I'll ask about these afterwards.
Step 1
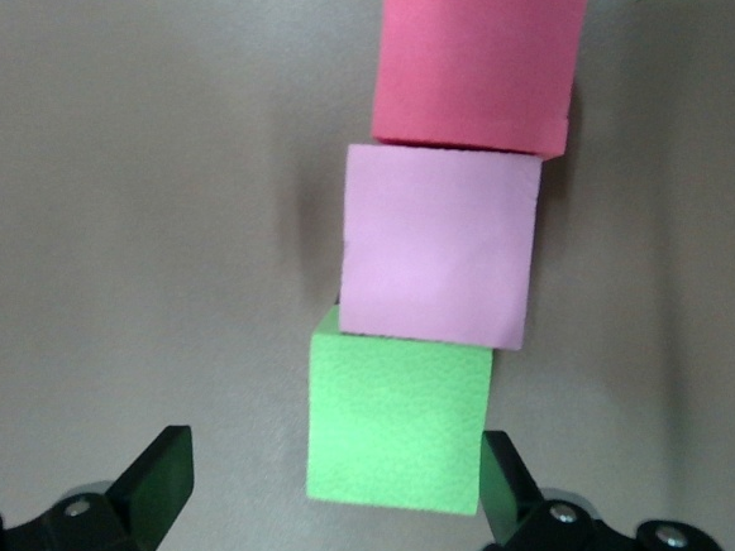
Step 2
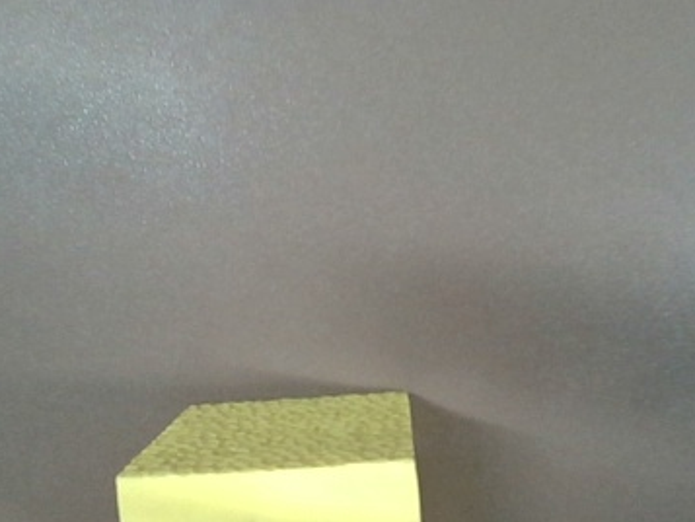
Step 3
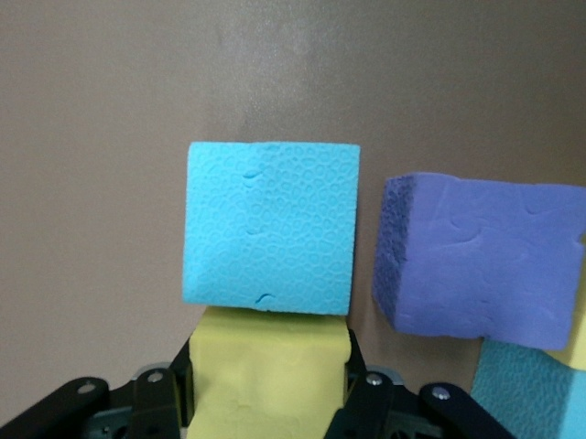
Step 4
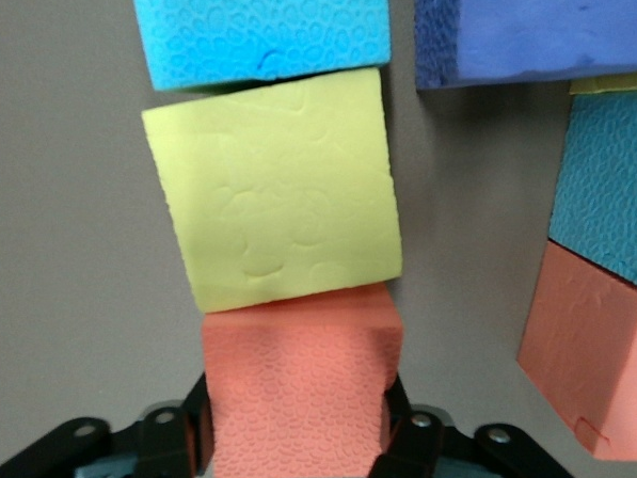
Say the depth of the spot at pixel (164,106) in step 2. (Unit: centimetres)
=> 19.9
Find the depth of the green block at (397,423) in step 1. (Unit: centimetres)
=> 16.6
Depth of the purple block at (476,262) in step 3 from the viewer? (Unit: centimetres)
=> 12.2
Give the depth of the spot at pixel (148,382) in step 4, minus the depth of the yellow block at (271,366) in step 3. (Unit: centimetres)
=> 7.3
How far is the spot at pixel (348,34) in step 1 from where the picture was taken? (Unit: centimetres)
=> 20.1
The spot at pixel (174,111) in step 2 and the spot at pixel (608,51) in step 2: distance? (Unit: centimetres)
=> 10.9
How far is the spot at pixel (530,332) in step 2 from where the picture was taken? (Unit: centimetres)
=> 19.7
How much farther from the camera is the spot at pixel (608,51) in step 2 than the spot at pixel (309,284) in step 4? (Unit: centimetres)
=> 7.1
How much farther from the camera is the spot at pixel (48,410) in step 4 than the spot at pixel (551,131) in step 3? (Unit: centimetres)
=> 3.5
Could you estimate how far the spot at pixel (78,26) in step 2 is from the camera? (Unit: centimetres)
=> 19.9
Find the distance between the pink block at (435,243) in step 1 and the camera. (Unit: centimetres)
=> 15.7
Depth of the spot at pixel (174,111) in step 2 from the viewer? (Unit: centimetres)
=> 19.9
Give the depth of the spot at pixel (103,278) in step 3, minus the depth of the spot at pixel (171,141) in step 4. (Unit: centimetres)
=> 8.0
